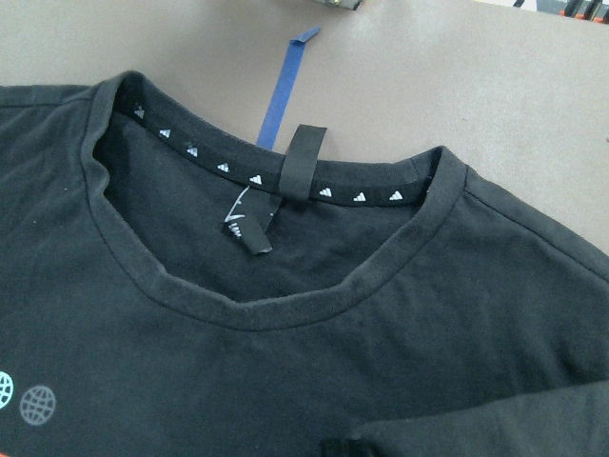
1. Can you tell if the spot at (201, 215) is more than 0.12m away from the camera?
Yep.
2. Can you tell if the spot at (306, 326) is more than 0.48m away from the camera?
Nope.
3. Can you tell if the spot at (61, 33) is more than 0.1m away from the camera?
Yep.
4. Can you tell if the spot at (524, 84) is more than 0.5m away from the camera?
Nope.
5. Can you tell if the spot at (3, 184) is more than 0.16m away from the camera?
Yep.
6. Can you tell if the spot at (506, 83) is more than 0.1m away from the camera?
Yep.
